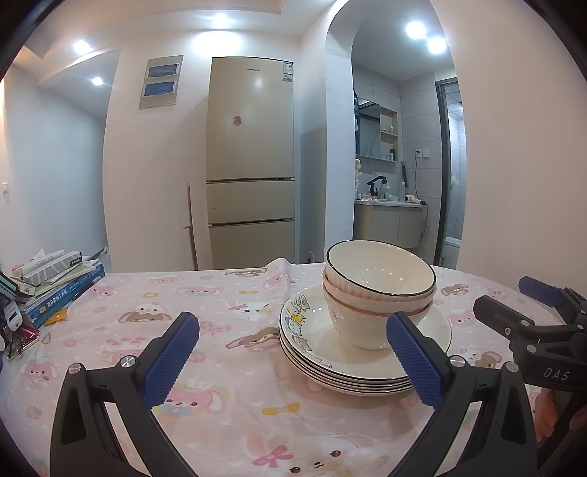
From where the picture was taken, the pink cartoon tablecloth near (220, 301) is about 37.0 cm away.
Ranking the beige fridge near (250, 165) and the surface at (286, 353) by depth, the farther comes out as the beige fridge near (250, 165).
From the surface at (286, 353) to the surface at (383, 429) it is 12.0 cm.
